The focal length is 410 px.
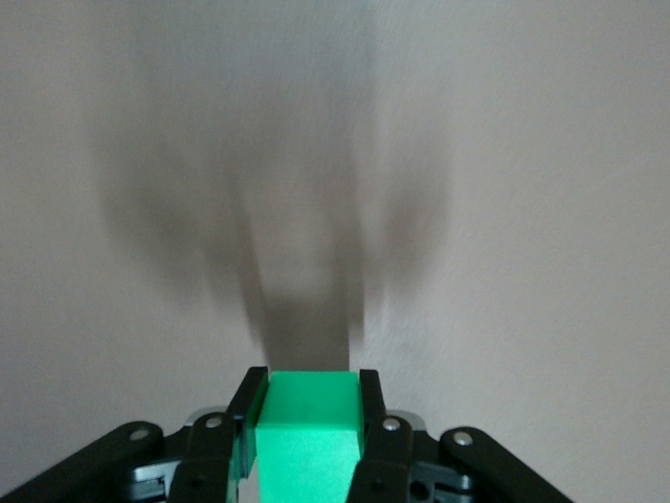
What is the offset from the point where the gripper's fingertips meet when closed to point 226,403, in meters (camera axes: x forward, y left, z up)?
(0.029, 0.043, -0.008)

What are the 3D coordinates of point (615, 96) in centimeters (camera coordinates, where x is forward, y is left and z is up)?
(15.1, -10.4, 6.0)

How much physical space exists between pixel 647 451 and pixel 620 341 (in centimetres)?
6.3

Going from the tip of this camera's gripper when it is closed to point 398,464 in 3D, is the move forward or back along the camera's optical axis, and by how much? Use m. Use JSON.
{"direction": "back", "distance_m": 0.072}

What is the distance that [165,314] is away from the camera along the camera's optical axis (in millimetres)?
181

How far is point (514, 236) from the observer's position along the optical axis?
0.167m

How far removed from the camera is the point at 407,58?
0.489 feet

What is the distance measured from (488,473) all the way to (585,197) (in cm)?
11.9

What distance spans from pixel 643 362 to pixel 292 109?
188mm

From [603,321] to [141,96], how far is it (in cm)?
21.3

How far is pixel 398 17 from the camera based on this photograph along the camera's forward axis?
0.477 ft

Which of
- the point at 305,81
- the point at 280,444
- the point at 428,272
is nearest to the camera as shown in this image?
the point at 280,444

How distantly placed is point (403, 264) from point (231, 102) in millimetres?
94

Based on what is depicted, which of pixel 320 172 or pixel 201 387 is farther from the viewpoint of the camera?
pixel 201 387

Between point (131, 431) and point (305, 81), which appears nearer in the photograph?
point (131, 431)

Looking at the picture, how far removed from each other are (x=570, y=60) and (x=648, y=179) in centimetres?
5.7

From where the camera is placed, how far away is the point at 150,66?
152 mm

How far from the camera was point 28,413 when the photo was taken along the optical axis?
196 mm

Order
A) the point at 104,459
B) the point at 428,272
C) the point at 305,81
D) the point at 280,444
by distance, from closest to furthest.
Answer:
the point at 104,459 → the point at 280,444 → the point at 305,81 → the point at 428,272

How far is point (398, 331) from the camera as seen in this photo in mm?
181

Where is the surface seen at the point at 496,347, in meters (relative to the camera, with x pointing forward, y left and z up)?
(0.182, -0.071, -0.041)

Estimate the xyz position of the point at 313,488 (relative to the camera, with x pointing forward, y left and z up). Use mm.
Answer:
(132, 8, -76)

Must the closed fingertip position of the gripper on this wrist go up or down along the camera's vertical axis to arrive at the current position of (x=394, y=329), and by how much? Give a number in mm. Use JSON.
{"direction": "up", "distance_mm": 30}

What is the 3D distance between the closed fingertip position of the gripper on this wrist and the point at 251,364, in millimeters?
39

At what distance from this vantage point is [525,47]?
0.147 m

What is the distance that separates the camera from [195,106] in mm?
155

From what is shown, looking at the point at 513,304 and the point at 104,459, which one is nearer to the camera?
the point at 104,459
